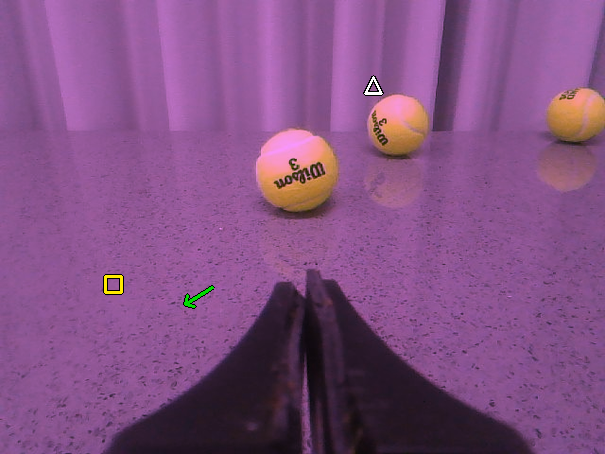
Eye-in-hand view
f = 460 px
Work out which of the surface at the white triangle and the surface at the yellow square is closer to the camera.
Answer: the surface at the yellow square
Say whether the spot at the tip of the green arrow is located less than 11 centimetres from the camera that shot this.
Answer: no
